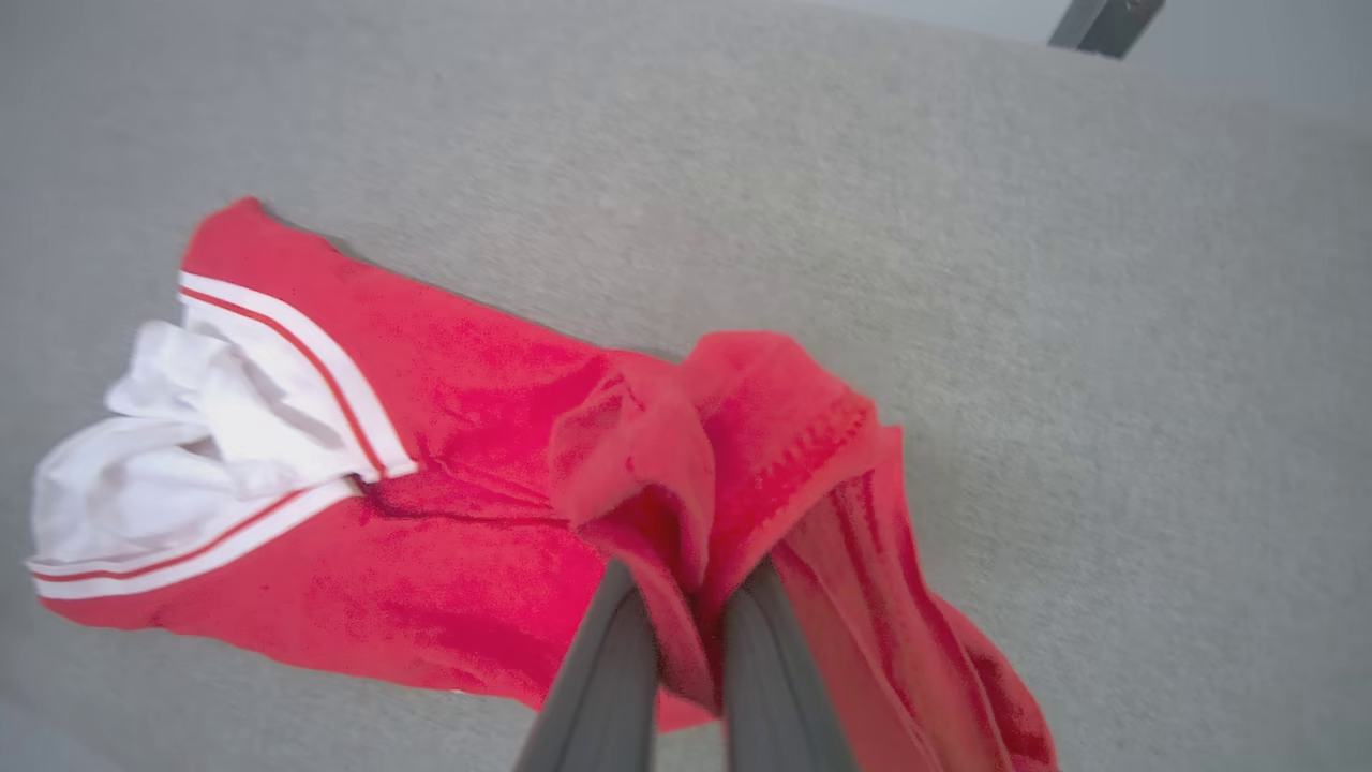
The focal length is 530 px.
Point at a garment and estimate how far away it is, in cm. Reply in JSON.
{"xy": [462, 429], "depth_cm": 21.8}
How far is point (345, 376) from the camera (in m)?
0.23
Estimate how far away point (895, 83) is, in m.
0.27
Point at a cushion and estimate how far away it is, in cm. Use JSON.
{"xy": [1072, 323], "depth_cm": 22.5}
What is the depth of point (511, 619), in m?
0.20
